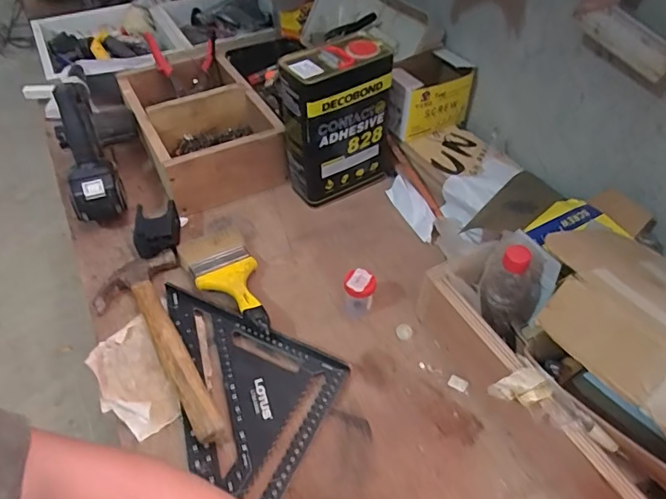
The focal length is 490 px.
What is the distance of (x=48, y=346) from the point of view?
1766 mm

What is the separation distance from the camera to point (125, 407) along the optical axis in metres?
0.620

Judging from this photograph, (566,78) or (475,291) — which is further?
(566,78)

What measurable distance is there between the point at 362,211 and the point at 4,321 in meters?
1.652

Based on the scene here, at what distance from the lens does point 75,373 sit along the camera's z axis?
5.687 ft

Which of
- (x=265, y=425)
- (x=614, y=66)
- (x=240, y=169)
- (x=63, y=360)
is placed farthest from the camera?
(x=63, y=360)

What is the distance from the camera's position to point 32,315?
6.114 feet

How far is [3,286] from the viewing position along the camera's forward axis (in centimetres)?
193.2

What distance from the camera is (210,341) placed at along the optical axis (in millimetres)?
698

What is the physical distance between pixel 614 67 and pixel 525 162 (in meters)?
0.217

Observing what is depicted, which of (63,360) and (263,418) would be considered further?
(63,360)

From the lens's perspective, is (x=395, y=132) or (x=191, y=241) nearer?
(x=191, y=241)

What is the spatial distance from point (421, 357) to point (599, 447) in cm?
23.1

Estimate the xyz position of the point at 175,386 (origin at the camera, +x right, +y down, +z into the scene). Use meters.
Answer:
(-0.198, 0.172, 0.618)

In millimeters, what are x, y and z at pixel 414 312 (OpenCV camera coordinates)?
(120, 92, 723)

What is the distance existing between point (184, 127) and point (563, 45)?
2.193ft

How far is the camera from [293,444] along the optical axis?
580 mm

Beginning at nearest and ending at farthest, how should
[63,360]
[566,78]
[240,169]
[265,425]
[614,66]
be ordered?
[265,425] < [614,66] < [566,78] < [240,169] < [63,360]

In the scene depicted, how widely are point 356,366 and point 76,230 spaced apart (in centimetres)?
55.5

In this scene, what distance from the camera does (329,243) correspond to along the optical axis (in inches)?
32.36

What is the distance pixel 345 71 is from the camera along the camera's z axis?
2.380ft

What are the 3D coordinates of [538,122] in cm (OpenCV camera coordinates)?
(33.6, -20.8, 80.7)

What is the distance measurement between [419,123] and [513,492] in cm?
59.1
